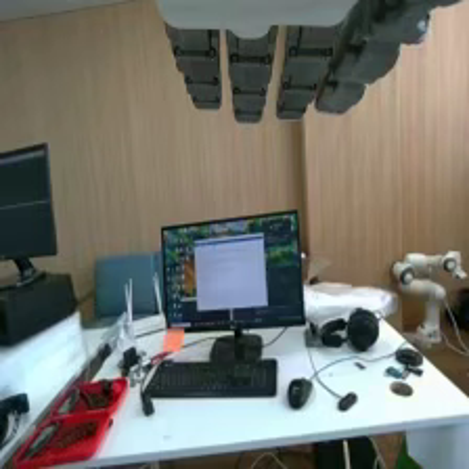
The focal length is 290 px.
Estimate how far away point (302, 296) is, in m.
1.058
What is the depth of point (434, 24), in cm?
254.6
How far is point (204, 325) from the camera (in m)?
1.118
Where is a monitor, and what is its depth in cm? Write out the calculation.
Position in the image: (233, 275)
Edges: (163, 289), (299, 280)
Size in pixels = √((299 − 163)² + (289 − 280)²) = 136 px
True size ≈ 53.2 cm
Depth = focal length × true size / size in pixels = 290 × 53.2 / 136 = 113.4 cm
